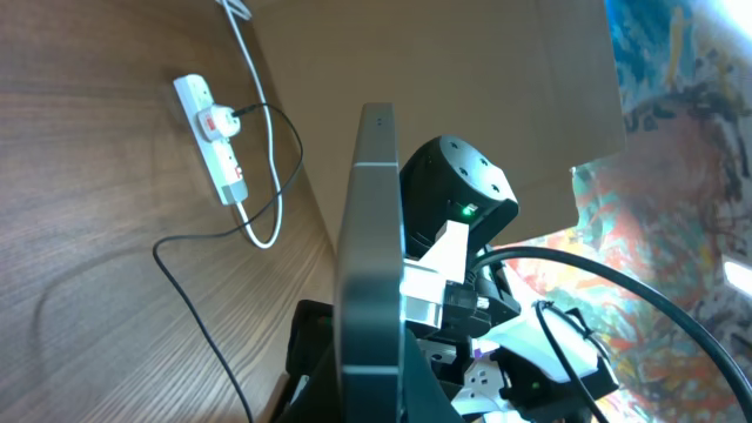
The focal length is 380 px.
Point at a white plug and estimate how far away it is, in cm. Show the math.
Position in the image: (220, 123)
Opposite edges: (212, 105), (226, 137)
Size in pixels = √((226 − 212)² + (137 − 105)²) = 35 px
Physical size ≈ 4.9 cm
Depth = focal length × physical size ÷ size in pixels = 380 × 4.9 ÷ 35 = 53.2 cm
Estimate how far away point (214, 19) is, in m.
0.730
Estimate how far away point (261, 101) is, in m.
0.843
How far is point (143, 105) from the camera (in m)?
0.488
